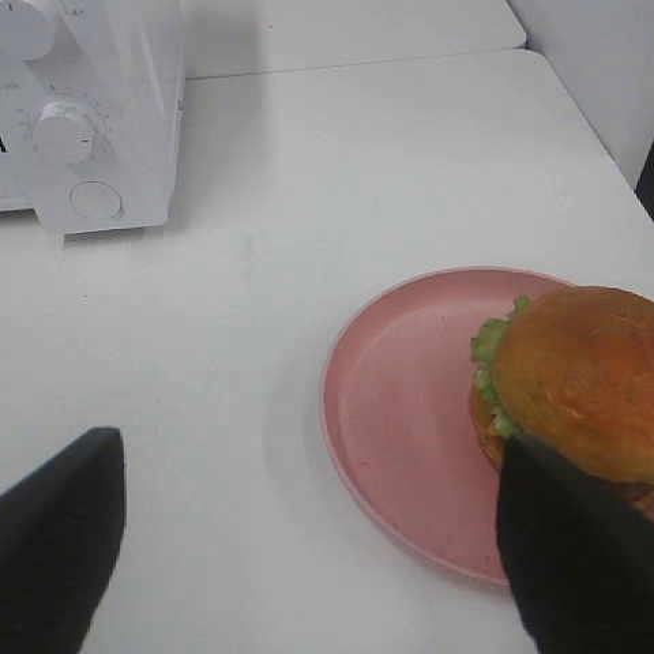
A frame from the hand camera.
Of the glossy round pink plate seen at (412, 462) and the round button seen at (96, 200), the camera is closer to the glossy round pink plate.
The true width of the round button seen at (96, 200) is 3cm.
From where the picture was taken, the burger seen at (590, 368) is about 32cm away.
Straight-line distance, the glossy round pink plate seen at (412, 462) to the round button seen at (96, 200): 29cm.
